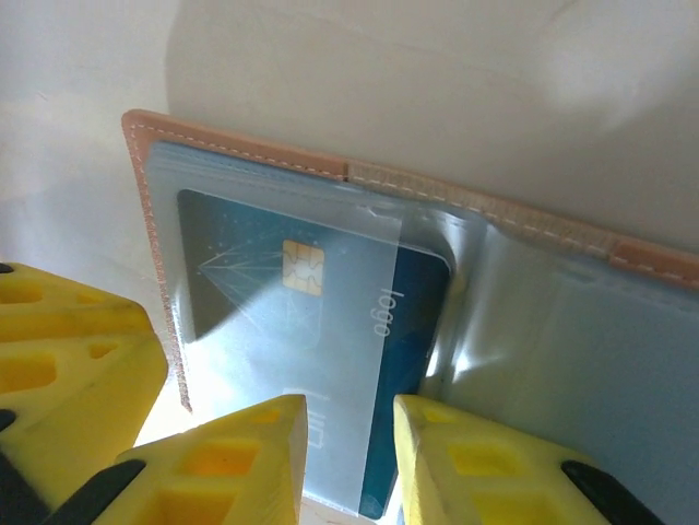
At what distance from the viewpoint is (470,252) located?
6.9 centimetres

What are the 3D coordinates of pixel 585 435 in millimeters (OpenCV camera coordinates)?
(40, 29, 72)

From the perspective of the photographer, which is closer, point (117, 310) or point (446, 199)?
point (446, 199)

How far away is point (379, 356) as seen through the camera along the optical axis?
0.085 metres

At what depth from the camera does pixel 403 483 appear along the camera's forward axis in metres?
0.087

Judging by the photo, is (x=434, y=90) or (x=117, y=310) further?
(x=117, y=310)

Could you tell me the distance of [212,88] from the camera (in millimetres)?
88

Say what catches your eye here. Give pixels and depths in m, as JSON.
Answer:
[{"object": "blue credit card", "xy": [274, 296], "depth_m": 0.090}]

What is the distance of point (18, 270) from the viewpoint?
0.111m

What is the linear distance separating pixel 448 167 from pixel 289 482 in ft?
0.193

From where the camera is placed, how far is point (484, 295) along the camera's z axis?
0.228 feet

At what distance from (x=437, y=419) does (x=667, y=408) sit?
36mm

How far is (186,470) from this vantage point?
0.214 ft

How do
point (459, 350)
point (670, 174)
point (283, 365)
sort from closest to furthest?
point (670, 174) < point (459, 350) < point (283, 365)

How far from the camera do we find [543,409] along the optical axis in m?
0.074

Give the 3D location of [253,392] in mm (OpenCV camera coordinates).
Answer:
(-24, 33, 109)

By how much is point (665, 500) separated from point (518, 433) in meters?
0.025
